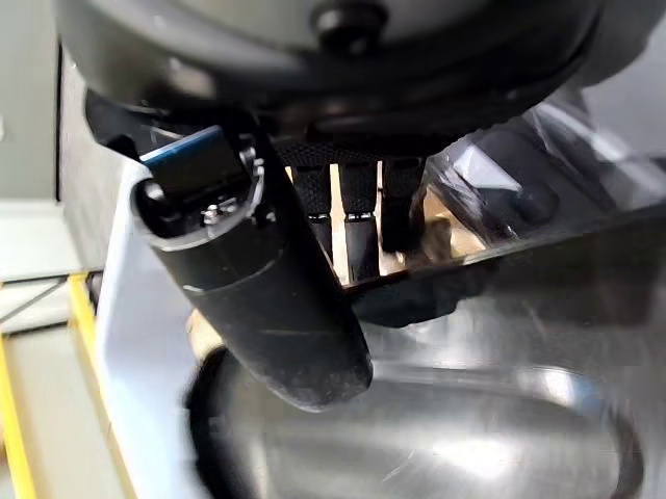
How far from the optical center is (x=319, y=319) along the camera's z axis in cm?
6.4

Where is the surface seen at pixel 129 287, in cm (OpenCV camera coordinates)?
(-16.7, 2.2, 25.4)

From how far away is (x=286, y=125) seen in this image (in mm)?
53

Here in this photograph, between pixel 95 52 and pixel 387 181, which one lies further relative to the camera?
pixel 387 181

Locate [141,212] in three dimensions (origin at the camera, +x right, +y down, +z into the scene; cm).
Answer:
(-3.1, -0.8, 5.1)

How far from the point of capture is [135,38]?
0.129 feet

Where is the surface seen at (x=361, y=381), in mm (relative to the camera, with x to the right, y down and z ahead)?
(7, 31, 79)

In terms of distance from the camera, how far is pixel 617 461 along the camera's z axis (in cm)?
9.6

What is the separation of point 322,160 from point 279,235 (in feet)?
0.100

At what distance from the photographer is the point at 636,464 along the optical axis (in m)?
0.093

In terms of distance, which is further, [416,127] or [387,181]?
[387,181]

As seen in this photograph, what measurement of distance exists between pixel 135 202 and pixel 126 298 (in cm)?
25.3

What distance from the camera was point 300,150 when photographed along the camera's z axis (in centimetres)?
6.8

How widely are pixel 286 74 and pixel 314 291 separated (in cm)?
3.7

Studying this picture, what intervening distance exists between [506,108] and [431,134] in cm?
1.3

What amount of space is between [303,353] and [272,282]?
2.1 centimetres

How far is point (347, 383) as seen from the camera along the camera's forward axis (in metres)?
0.077

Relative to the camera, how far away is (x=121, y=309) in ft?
0.856

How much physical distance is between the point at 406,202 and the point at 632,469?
0.113m

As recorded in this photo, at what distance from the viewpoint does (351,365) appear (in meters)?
0.074

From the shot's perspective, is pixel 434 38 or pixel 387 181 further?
pixel 387 181
